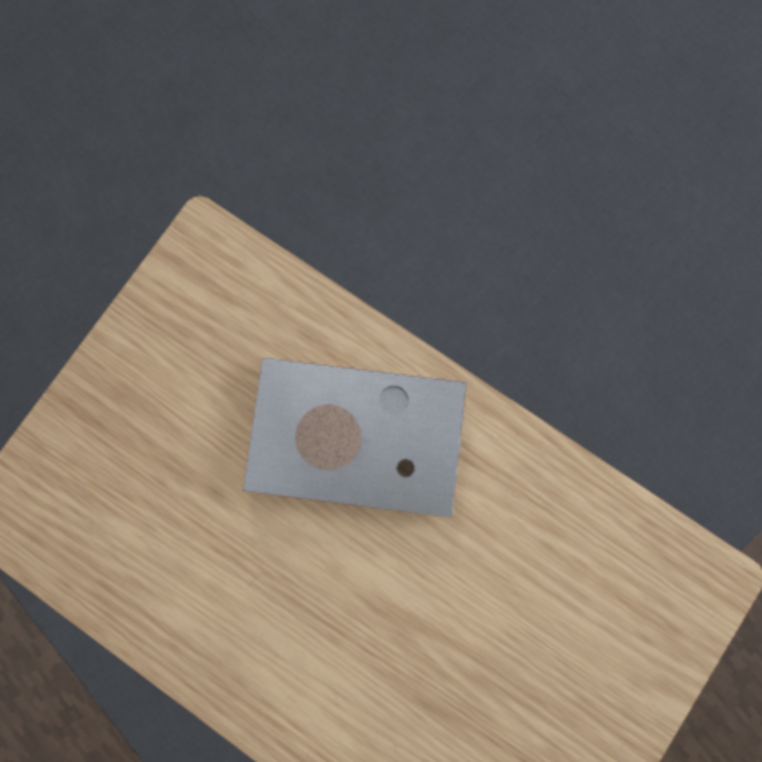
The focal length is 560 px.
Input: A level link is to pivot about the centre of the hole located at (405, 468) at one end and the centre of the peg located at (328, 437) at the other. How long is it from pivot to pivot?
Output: 5 cm.
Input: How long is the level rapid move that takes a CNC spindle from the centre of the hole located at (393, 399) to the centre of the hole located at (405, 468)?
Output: 4 cm.
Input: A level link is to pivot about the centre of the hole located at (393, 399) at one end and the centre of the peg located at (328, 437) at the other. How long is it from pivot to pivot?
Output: 4 cm.
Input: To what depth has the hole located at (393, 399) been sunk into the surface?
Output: 1 cm.
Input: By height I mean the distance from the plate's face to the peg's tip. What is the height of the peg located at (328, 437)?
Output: 1 cm.
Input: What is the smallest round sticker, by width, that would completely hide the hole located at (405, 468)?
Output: 1 cm.
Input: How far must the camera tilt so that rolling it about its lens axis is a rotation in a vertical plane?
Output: 83 deg.
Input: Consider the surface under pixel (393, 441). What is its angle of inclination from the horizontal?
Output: 0 deg.
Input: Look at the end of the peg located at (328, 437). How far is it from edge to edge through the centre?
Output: 4 cm.
